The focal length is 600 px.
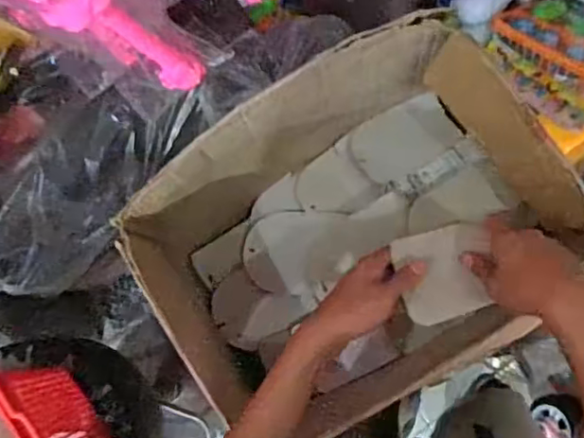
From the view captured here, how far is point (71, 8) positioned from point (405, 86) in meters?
0.44

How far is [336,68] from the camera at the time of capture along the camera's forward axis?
68.8 centimetres

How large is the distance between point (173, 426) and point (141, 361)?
0.18 metres

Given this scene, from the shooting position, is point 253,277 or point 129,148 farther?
point 129,148

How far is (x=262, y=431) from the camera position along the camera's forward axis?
51.1cm

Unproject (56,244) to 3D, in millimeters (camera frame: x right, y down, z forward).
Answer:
(-443, 48, 1148)

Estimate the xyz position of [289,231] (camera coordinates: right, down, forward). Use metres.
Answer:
(-0.004, 0.018, 0.853)

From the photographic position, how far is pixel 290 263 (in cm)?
85.3

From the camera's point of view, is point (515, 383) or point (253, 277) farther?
point (515, 383)

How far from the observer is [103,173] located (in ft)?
3.70

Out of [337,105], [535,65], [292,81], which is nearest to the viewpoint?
[292,81]

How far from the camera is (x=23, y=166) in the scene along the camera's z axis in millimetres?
1038

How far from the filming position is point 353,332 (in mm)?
555

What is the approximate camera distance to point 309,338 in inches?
21.38

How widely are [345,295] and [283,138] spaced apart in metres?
0.30

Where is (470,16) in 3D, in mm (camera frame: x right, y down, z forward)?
(319, -362, 1056)

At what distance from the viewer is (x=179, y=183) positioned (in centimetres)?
66.1

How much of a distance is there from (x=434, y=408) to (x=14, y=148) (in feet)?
3.64

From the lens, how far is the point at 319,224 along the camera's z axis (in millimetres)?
830

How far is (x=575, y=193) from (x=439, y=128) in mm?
310

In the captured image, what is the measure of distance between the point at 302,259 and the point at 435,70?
31.1 cm

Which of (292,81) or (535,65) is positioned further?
(535,65)

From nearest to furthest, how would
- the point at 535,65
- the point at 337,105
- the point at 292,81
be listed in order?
the point at 292,81, the point at 337,105, the point at 535,65
